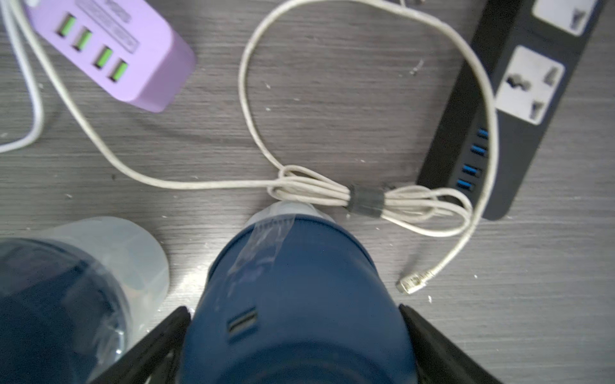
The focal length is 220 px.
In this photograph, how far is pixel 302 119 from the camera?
0.155 m

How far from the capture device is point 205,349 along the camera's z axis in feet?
0.200

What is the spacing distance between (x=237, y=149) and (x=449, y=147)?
14.6cm

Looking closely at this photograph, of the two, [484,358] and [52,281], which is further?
[484,358]

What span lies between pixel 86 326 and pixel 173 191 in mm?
87

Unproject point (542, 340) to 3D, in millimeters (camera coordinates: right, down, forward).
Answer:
(220, 122, 193)

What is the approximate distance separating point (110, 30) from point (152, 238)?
12.2 cm

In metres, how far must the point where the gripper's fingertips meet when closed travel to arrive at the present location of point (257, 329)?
0.042

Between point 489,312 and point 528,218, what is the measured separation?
8.1 cm

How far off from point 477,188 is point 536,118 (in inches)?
1.90

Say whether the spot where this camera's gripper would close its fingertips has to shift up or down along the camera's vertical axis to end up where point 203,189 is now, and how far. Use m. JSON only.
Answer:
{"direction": "up", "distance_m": 0.053}

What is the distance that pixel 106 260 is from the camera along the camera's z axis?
11.6 centimetres

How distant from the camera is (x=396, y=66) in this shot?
0.150 m

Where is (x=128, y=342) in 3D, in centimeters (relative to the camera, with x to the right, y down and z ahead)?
(-9.0, 7.5, 11.6)

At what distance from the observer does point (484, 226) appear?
173 mm

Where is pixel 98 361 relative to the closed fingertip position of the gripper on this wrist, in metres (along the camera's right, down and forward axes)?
(-0.090, 0.020, 0.002)

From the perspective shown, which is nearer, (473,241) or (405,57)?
(405,57)

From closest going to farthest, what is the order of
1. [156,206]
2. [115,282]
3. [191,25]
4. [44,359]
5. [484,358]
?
[44,359], [115,282], [191,25], [156,206], [484,358]

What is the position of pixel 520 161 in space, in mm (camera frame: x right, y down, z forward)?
(140, -19, 134)

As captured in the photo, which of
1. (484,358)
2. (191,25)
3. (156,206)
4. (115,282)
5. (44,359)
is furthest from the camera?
(484,358)

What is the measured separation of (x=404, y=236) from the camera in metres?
0.172

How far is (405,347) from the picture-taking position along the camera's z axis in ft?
0.228

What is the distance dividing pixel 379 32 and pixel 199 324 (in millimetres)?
184

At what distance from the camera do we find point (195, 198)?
0.162 meters

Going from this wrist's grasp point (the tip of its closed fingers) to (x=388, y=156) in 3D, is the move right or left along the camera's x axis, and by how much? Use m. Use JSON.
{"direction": "right", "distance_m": 0.068}

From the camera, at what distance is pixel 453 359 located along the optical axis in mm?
65

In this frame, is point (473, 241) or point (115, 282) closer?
point (115, 282)
